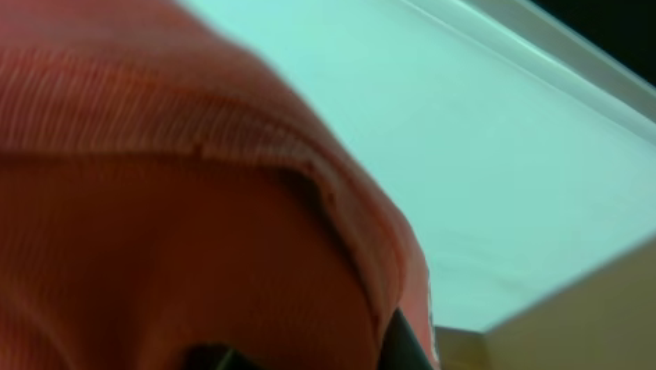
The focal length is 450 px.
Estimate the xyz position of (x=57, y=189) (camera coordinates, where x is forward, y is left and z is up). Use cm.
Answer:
(9.8, 5.9, -0.1)

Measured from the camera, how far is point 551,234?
1.566 feet

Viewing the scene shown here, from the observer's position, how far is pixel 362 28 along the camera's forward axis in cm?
25.9

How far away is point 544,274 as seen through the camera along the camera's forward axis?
0.55 m

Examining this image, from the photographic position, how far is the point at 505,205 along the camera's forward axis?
0.42 meters

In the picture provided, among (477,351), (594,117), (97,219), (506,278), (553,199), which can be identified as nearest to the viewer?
(97,219)

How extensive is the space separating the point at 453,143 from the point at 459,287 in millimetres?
258

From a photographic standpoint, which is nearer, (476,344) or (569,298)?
(569,298)

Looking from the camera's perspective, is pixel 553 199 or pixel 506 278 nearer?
pixel 553 199

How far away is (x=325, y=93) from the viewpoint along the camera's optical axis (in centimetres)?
29.3

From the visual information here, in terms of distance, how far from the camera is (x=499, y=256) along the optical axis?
0.50m

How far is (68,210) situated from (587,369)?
1.965 feet

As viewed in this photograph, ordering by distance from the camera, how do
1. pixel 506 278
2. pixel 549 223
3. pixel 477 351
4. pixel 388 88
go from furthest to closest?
pixel 477 351
pixel 506 278
pixel 549 223
pixel 388 88

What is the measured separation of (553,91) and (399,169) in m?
0.13

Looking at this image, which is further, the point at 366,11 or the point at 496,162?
the point at 496,162

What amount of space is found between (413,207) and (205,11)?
0.25 meters

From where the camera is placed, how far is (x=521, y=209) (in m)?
0.43

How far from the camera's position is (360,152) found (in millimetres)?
341

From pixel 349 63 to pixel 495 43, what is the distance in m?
0.10

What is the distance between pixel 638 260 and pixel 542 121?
277 millimetres

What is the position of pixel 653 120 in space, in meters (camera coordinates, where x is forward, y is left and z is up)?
(0.362, -0.268, 0.053)

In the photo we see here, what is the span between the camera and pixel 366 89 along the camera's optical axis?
0.966ft

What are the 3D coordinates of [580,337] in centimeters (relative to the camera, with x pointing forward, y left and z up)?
(54.0, -30.1, -18.1)
